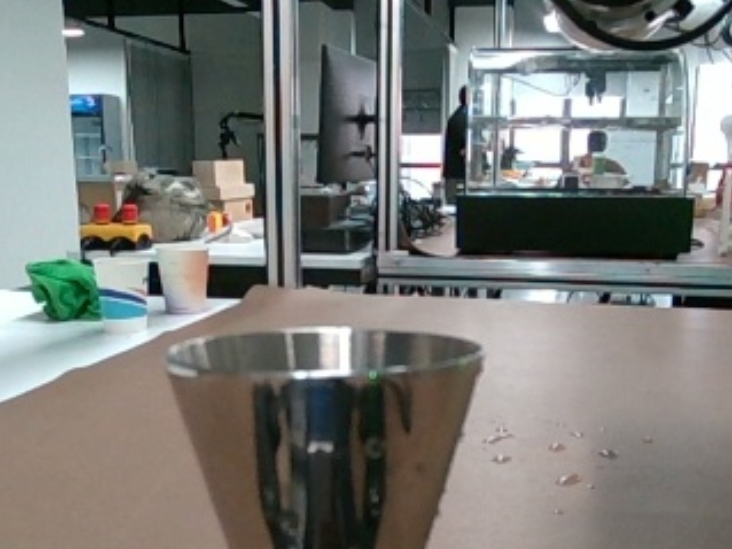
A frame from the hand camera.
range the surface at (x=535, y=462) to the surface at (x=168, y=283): 29.4 in.
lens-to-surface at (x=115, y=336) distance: 41.2 in.
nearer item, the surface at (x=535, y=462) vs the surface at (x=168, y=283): The surface at (x=535, y=462).
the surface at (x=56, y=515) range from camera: 18.9 in.
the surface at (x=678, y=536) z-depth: 17.8 in.
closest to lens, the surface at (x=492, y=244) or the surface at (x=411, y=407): The surface at (x=411, y=407).
